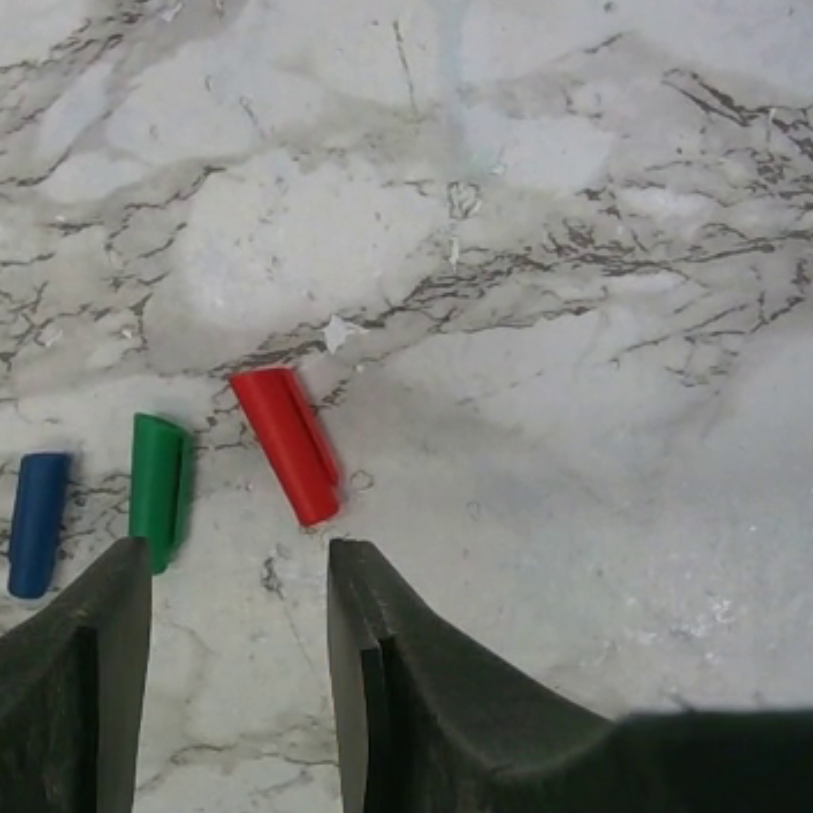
I need the width of the red cap located at (268,392). Answer: About 1.4 cm.
How far does the green cap located at (162,445) lie from the point of view of this shot? Answer: About 23.0 cm.
Distance from the green cap located at (162,445) to the stubby blue plastic cap located at (49,468)? Answer: About 3.3 cm.
